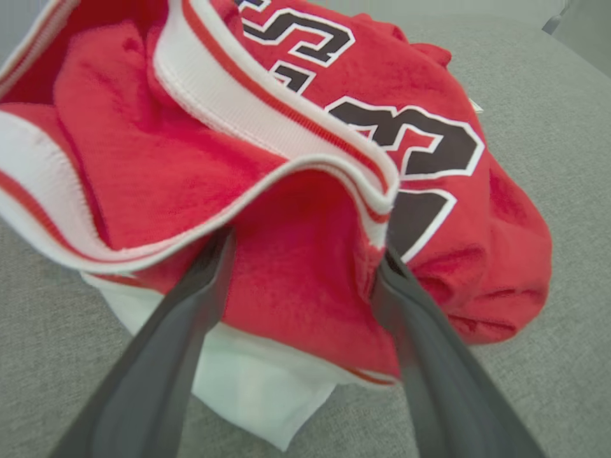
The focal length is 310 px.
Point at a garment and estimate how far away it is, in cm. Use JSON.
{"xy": [334, 102], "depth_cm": 15.3}
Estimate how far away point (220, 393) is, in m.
0.115
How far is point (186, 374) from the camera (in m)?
0.067
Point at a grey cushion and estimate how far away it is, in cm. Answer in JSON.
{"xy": [3, 338], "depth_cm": 12.2}
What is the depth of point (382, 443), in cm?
12.4
